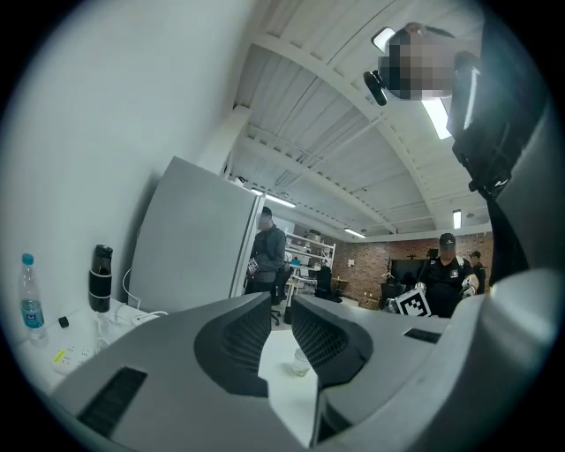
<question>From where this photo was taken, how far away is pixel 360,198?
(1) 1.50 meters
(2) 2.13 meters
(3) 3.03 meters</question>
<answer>(3) 3.03 meters</answer>
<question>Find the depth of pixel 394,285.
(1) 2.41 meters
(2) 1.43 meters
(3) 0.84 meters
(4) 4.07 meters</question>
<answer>(1) 2.41 meters</answer>
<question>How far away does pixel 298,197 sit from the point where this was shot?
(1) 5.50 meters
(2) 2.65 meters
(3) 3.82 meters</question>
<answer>(3) 3.82 meters</answer>
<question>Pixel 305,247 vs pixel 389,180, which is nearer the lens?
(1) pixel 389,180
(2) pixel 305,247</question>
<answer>(1) pixel 389,180</answer>
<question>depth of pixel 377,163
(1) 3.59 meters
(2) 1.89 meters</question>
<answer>(2) 1.89 meters</answer>
